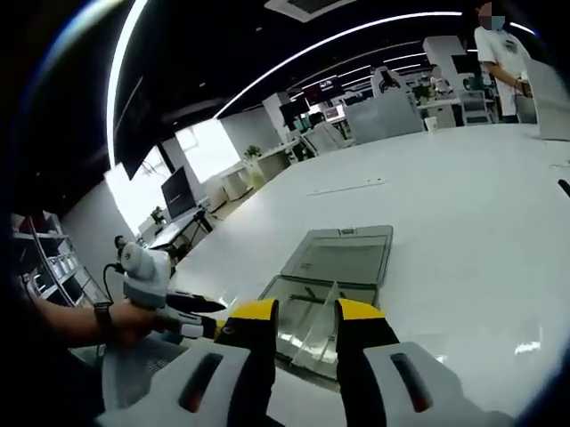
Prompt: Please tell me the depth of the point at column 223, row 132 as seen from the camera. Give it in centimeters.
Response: 504

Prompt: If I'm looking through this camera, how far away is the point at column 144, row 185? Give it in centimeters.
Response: 327

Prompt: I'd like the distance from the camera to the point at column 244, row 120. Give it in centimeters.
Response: 548

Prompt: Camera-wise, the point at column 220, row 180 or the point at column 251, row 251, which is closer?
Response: point at column 251, row 251

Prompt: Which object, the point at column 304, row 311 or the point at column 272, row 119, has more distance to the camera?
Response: point at column 272, row 119

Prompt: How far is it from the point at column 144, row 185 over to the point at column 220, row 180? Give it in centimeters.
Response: 217

